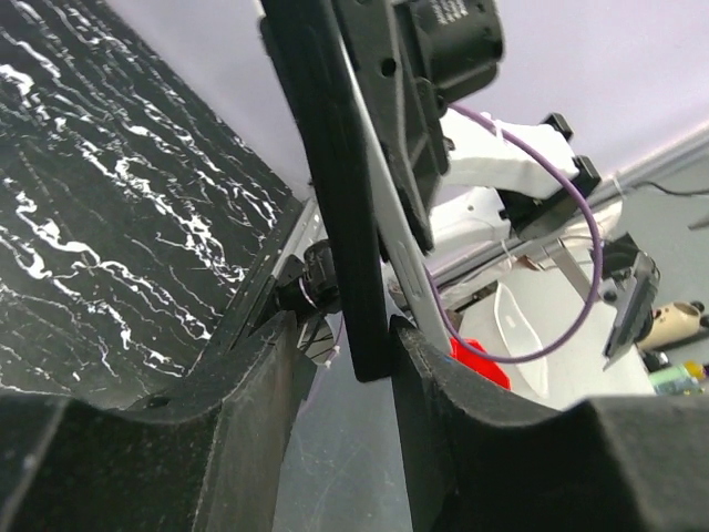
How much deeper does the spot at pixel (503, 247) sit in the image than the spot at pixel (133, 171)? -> My estimate is 274 mm.
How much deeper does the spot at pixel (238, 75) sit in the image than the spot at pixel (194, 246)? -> My estimate is 159 mm.
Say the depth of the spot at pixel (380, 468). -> 632 mm, roughly.
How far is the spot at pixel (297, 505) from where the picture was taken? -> The spot at pixel (297, 505) sits about 496 mm away.
